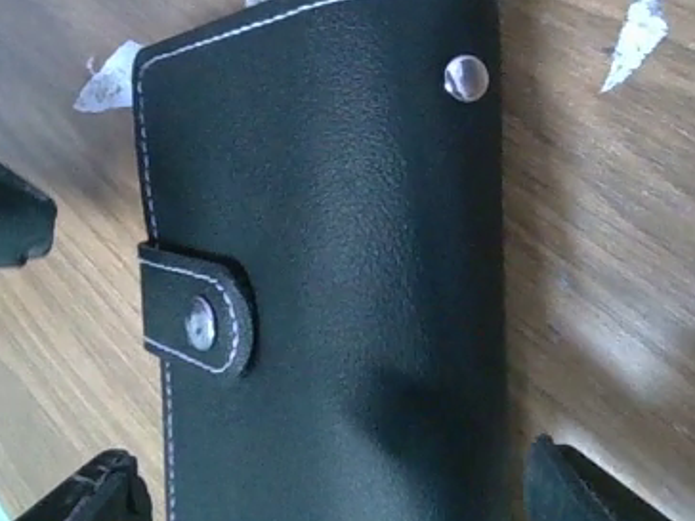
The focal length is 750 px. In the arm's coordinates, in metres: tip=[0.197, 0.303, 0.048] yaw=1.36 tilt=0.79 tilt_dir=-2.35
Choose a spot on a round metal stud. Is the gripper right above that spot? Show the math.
Round metal stud: at (203, 319)
Spot straight below the gripper: (418, 449)
Offset right in the image ≈ -0.044 m
Offset up in the image ≈ 0.015 m
Image right, in the arm's axes = (cos(yaw), sin(yaw)) = (cos(1.36), sin(1.36)) = (0.209, 0.978)
Image up, in the arm's axes = (-sin(yaw), cos(yaw)) = (-0.978, 0.209)
Move = offset right × image right + offset up × image up = -0.044 × (0.209, 0.978) + 0.015 × (-0.978, 0.209) = (-0.024, -0.040) m
Target = tip + move = (0.197, 0.303) + (-0.024, -0.040) = (0.173, 0.263) m
Distance to move = √((-0.024)² + (-0.040)²) = 0.047 m
Lined up (within 0.02 m)? 0.047 ≥ 0.02, so no
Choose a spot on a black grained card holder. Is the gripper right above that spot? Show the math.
Black grained card holder: at (321, 170)
Spot straight below the gripper: (418, 449)
Offset right in the image ≈ -0.017 m
Offset up in the image ≈ 0.041 m
Image right, in the arm's axes = (cos(yaw), sin(yaw)) = (cos(1.36), sin(1.36)) = (0.209, 0.978)
Image up, in the arm's axes = (-sin(yaw), cos(yaw)) = (-0.978, 0.209)
Move = offset right × image right + offset up × image up = -0.017 × (0.209, 0.978) + 0.041 × (-0.978, 0.209) = (-0.044, -0.008) m
Target = tip + move = (0.197, 0.303) + (-0.044, -0.008) = (0.153, 0.295) m
Distance to move = √((-0.044)² + (-0.008)²) = 0.045 m
Lined up (within 0.02 m)? 0.045 ≥ 0.02, so no
